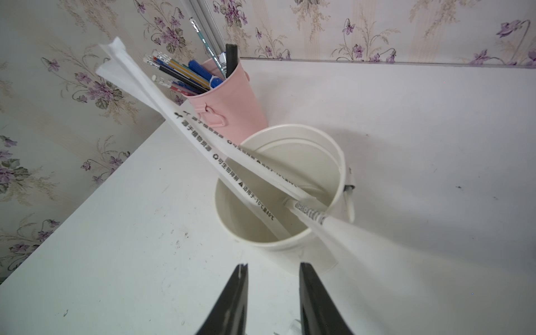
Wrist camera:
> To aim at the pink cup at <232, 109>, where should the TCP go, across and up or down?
55 millimetres left and 36 millimetres up.
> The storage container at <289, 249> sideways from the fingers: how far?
11 millimetres right.
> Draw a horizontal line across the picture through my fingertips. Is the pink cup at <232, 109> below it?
No.
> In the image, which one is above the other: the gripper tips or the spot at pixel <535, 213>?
The spot at pixel <535, 213>.
